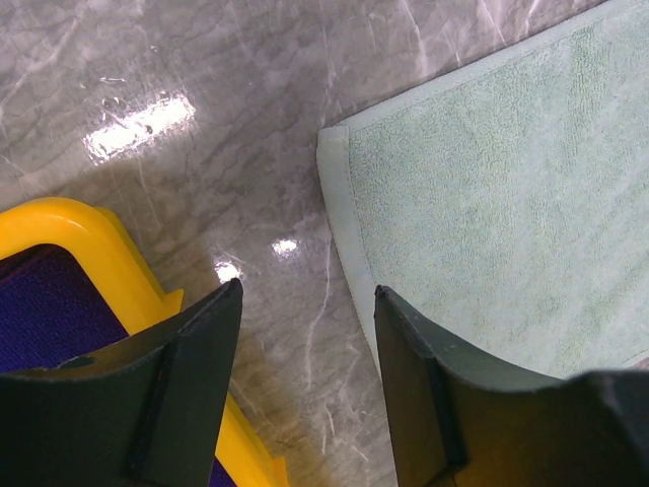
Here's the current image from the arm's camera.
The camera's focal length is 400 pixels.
the depth at the surface at (392, 217) in m? Answer: That's 0.212 m.
the depth at the surface at (273, 329) in m? Answer: That's 0.218 m.
the depth at the surface at (583, 110) in m? Answer: That's 0.217 m.
the depth at the surface at (171, 367) in m? Answer: That's 0.083 m.
the depth at the surface at (500, 72) in m? Answer: That's 0.198 m.
the depth at the surface at (116, 389) in m? Answer: That's 0.062 m.
how far the surface at (273, 329) from the surface at (171, 367)
(in m) Answer: The distance is about 0.136 m.
Estimate the camera's range to the surface at (630, 358). (in m) Answer: Close to 0.299 m.
